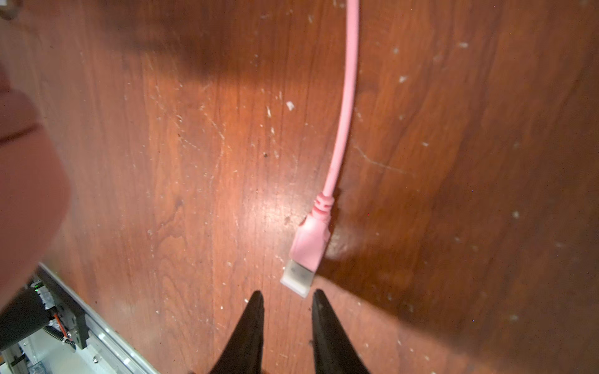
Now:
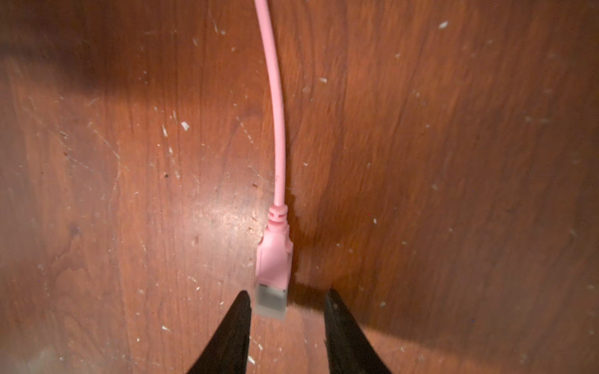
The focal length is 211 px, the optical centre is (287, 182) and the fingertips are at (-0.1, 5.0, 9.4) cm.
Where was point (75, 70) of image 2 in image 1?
[194, 60]
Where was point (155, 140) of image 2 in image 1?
[259, 121]
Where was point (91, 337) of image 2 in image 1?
[182, 297]
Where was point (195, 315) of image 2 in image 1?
[278, 293]
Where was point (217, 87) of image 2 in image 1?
[329, 63]
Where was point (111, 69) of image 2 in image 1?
[225, 56]
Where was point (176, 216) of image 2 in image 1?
[270, 195]
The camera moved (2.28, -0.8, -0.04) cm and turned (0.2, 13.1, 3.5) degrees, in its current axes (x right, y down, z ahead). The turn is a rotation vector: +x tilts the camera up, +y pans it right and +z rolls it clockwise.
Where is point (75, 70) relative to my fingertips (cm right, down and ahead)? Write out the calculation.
Same point in image 1: (194, 60)
Lens distortion: small
Corrected for the turn = (194, 60) rotated by (-0.2, -13.1, -3.5) degrees = (120, 51)
Disparity in x = 120 - 75 = 45 px
Pixels from centre = 120 - 287 = -167 px
Depth = (focal length * move right - pixels from centre * move ahead) / disparity = (211 * 2.28 - (-167) * (-0.04)) / 45 = (481.08 - 6.68) / 45 = 474.4 / 45 = 10.5 cm
Right of the camera ≈ -10.6 cm
Down from the camera ≈ -5.3 cm
From the fingertips = (right, down, depth) - fingertips = (-10.6, -5.3, 10.5) - (-0.1, 5.0, 9.4) = (-10.5, -10.3, 1.1) cm
Between the fingers? no
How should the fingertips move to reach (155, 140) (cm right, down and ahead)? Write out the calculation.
Same point in image 1: (259, 121)
Lens distortion: small
Corrected for the turn = (259, 121) rotated by (-0.2, -13.1, -3.5) degrees = (204, 122)
Disparity in x = 204 - 155 = 49 px
Pixels from centre = 204 - 287 = -83 px
Depth = (focal length * move right - pixels from centre * move ahead) / disparity = (211 * 2.28 - (-83) * (-0.04)) / 49 = (481.08 - 3.32) / 49 = 477.76 / 49 = 9.8 cm
Right of the camera = (x - centre x) * depth / focal length = (155 - 287) * 9.8 / 211 = -6.1 cm
Down from the camera = (y - centre y) * depth / focal length = (140 - 182) * 9.8 / 211 = -2.0 cm
From the fingertips = (right, down, depth) - fingertips = (-6.1, -2.0, 9.8) - (-0.1, 5.0, 9.4) = (-6.0, -7.0, 0.4) cm
Between the fingers? no
